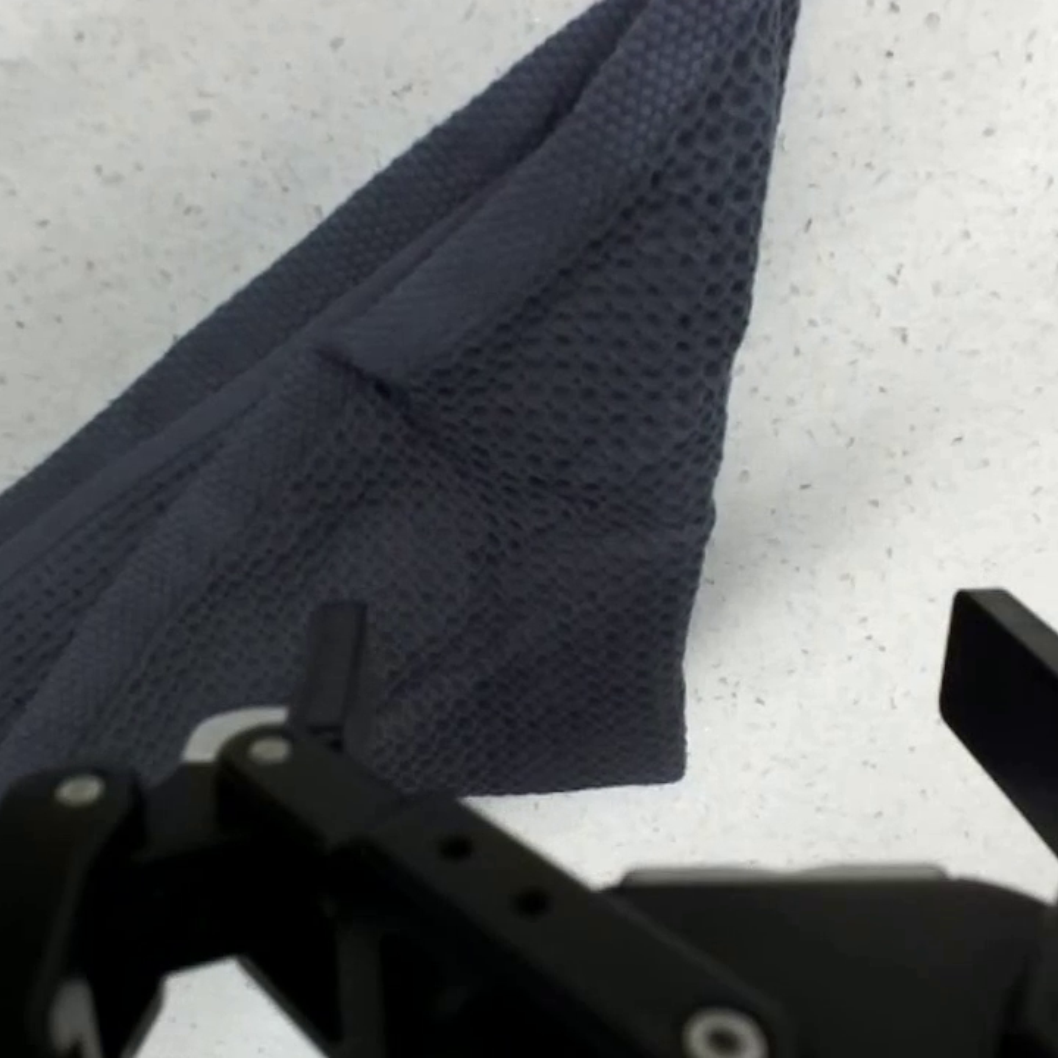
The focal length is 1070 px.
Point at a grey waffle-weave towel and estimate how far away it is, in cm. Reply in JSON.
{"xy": [418, 443], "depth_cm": 24.4}
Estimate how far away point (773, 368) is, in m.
0.27
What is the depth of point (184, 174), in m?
0.23
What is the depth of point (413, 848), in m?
0.09
